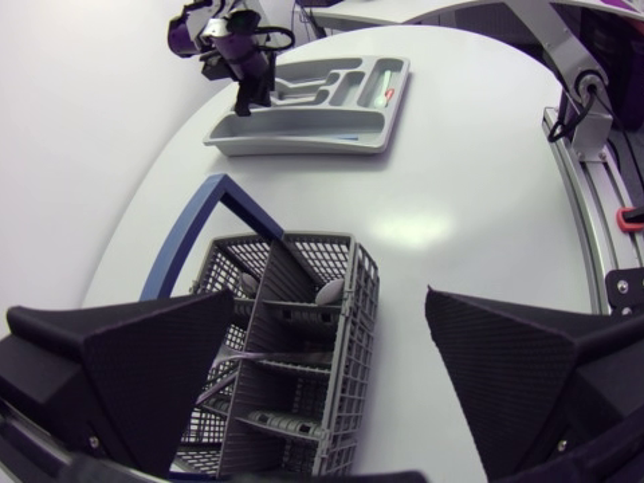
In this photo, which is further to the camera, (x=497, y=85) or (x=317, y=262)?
(x=497, y=85)

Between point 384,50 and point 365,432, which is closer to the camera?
point 365,432

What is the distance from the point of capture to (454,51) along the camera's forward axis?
543 millimetres

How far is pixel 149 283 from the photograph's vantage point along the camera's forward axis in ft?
0.481

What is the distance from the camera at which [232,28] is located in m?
0.301

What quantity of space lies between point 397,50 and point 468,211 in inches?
19.80

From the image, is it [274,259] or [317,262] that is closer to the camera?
[274,259]

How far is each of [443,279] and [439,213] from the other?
89 millimetres

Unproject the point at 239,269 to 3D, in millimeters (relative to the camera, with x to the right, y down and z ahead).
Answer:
(-90, 31, 323)

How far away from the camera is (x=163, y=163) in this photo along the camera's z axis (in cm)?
68.8

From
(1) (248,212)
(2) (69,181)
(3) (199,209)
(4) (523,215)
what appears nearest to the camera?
(3) (199,209)

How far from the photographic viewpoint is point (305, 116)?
508 millimetres

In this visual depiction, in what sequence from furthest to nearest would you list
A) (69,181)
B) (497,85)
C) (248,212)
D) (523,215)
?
1. (69,181)
2. (497,85)
3. (523,215)
4. (248,212)

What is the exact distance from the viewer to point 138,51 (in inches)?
24.29

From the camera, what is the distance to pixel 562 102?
28.3cm

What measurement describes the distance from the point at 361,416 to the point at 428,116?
1.475 feet

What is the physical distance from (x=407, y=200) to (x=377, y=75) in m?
0.322

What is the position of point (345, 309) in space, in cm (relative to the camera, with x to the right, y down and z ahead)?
(1.6, 4.8, 21.0)

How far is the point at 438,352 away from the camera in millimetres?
278

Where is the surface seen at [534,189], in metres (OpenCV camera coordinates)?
(0.278, -0.063, 0.324)

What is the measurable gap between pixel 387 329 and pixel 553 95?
0.505 meters

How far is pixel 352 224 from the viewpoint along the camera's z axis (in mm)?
395

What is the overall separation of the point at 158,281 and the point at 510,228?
1.166ft
